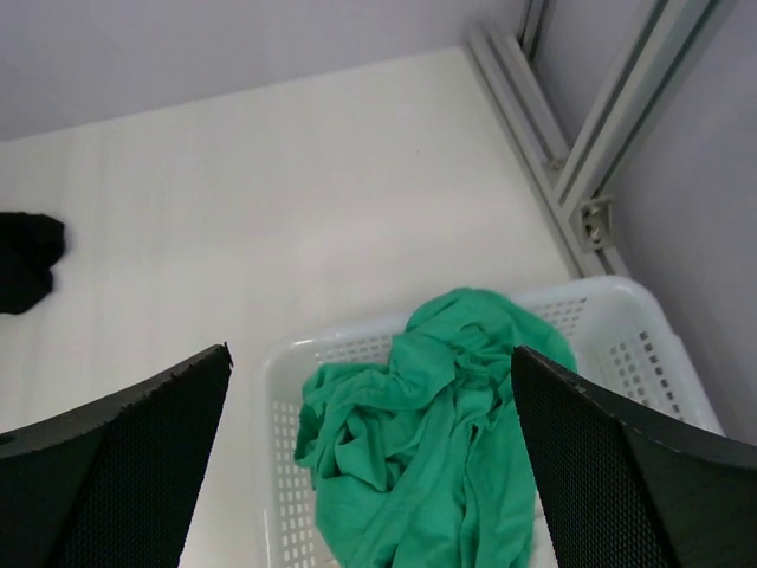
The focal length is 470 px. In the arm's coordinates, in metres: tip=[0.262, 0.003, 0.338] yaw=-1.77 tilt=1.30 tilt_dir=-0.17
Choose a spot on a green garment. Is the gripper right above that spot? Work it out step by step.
Green garment: pixel (450, 426)
Spot straight below the gripper: (398, 436)
Offset right in the picture ≈ 0.039 m
Offset up in the picture ≈ 0.005 m
Picture right, in the arm's axes = (cos(yaw), sin(yaw)) = (cos(-1.77), sin(-1.77)) = (-0.198, -0.980)
Picture up, in the arm's axes = (-sin(yaw), cos(yaw)) = (0.980, -0.198)
Move = offset right · picture right + offset up · picture up = 0.039 · (-0.198, -0.980) + 0.005 · (0.980, -0.198) = (-0.003, -0.039) m
New position = tip + move = (0.262, 0.003) + (-0.003, -0.039) = (0.259, -0.036) m
Length of the move = √((-0.003)² + (-0.039)²) = 0.039 m
Lined up (within 0.02 m)? 0.039 ≥ 0.02, so no
